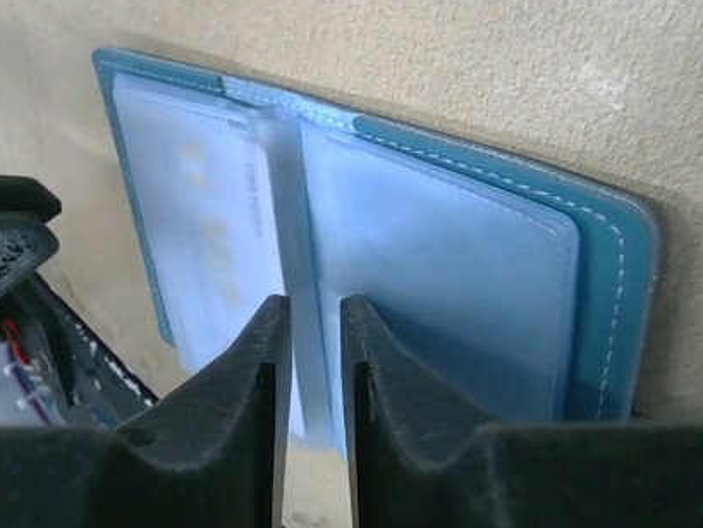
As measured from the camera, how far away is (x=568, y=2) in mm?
92

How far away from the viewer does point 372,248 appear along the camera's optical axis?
0.14m

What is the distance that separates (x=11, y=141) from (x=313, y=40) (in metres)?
0.23

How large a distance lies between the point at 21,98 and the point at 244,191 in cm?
17.2

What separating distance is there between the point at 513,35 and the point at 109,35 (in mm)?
134

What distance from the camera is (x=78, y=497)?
0.106 feet

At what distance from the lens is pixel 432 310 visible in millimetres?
129

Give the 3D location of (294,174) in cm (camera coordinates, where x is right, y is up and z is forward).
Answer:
(-1.2, 1.9, 14.2)

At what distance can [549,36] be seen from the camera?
96 mm

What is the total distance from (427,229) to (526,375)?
3.0 cm

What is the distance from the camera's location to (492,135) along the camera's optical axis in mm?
110

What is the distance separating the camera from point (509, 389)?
0.12m

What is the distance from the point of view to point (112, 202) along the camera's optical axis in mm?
243

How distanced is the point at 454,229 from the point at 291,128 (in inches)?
1.70

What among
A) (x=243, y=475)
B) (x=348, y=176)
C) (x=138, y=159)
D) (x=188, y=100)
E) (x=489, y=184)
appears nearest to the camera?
(x=243, y=475)

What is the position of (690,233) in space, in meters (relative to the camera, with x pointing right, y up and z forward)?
(0.046, 0.004, 0.094)

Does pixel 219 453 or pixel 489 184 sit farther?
pixel 489 184

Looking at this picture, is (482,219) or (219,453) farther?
(482,219)

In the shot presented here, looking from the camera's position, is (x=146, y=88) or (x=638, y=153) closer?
(x=638, y=153)

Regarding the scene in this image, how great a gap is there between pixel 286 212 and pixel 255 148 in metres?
0.01

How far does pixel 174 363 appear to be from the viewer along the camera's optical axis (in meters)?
0.27

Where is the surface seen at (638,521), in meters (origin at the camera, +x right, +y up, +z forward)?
(0.013, -0.012, 0.032)

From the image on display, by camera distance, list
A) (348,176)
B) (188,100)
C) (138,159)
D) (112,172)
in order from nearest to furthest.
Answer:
(348,176)
(188,100)
(138,159)
(112,172)
